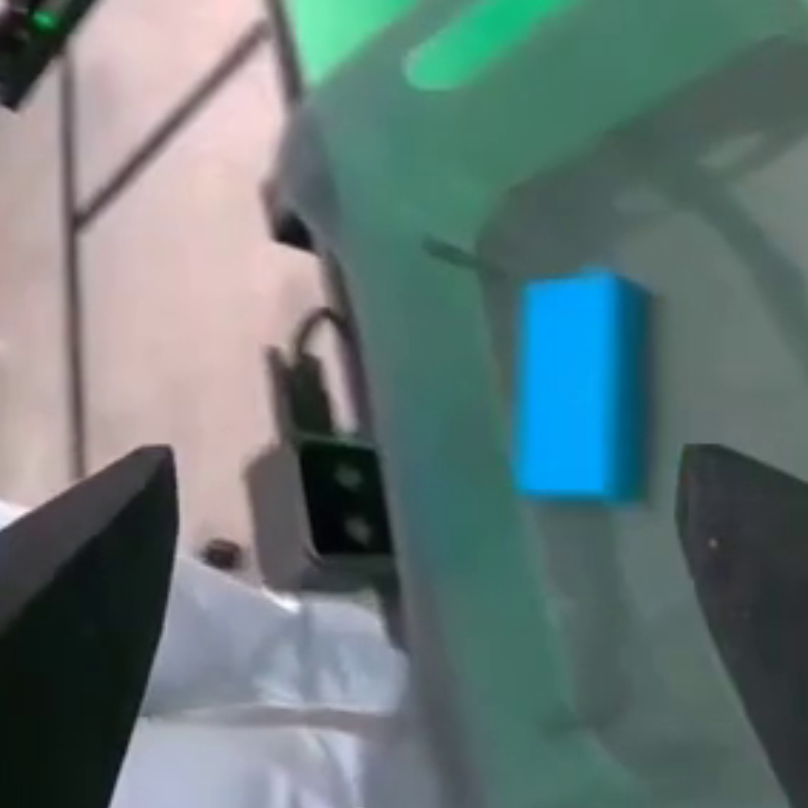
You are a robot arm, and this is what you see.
- estimated width of the blue block at (578, 459) (millimeters): 34
- approx. length of the blue block at (578, 459) (millimeters): 61
- the blue block at (578, 459) depth (millimeters): 246
